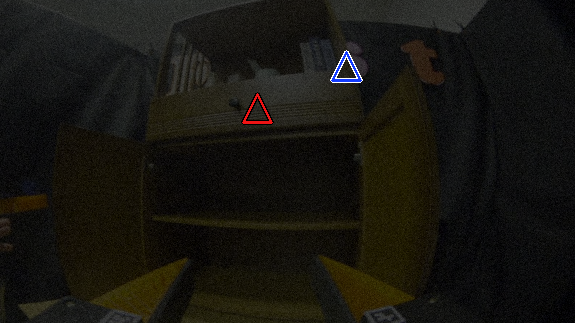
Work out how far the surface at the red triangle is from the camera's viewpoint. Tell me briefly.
Estimated at 20.7 inches.
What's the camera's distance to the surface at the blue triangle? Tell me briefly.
Looks like 21.3 inches.
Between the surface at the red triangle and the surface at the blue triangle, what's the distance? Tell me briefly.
Looks like 10.4 inches.
